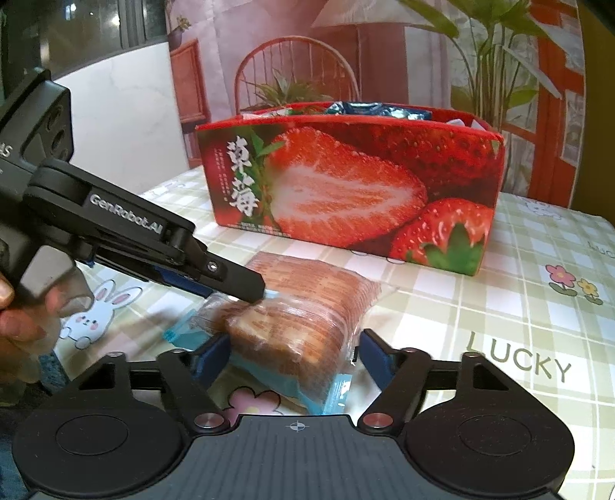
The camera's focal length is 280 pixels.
- the surface at (263, 295) depth: 16.8 centimetres
- the box @ (346, 185) depth: 24.6 centimetres
- the surface at (344, 125) depth: 21.4 centimetres
- the surface at (177, 127) depth: 106.5 centimetres
- the surface at (421, 315) depth: 20.5 centimetres
